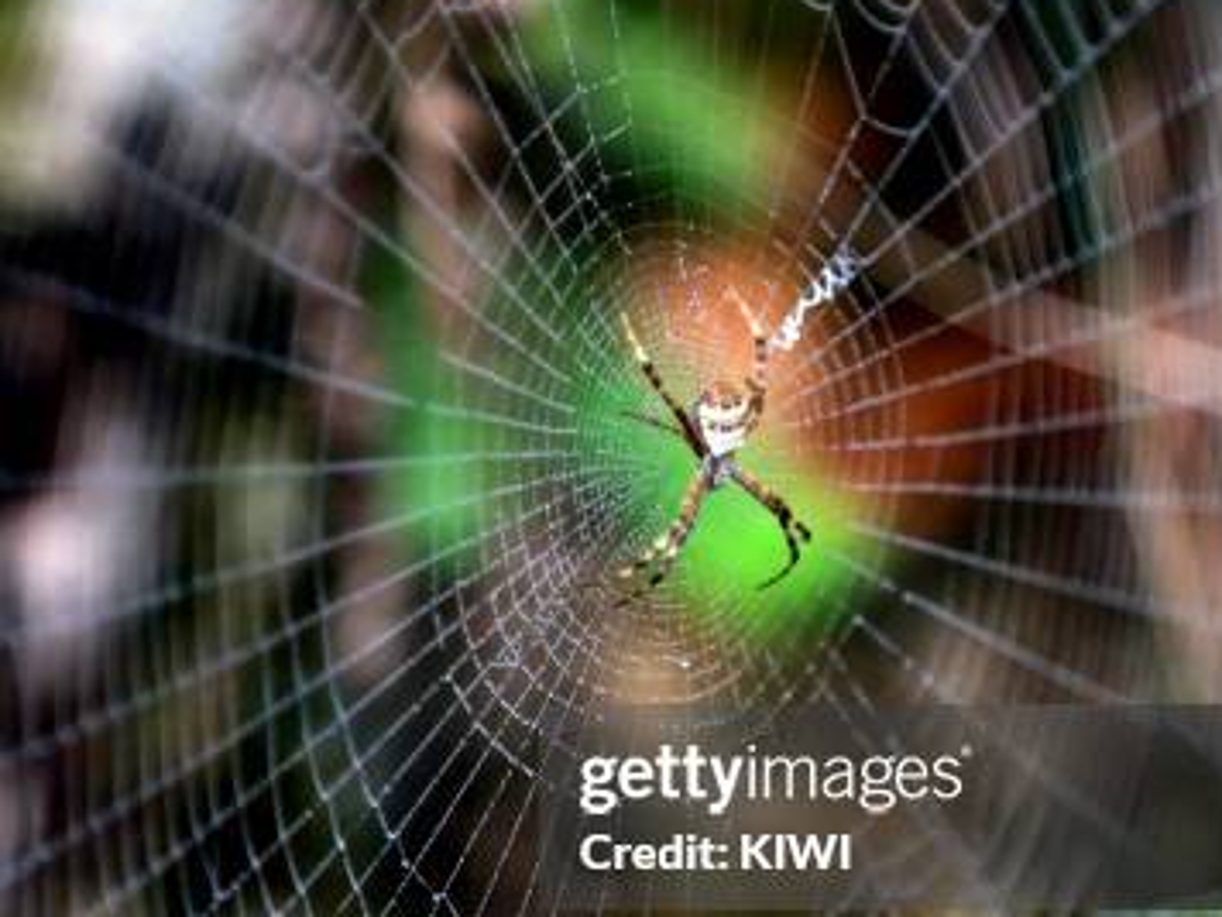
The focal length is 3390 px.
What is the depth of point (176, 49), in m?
0.355
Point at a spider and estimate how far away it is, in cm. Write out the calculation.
Position in the image: (712, 455)
Opposite edges: (657, 585), (732, 290)
Apparent size = √((732 − 657)² + (585 − 290)²) = 304 px
Physical size ≈ 3.8 cm
Depth = focal length × physical size ÷ apparent size = 3390 × 3.8 ÷ 304 = 42.4 cm
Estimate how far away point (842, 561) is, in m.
0.410
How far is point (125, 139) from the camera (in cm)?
35.4
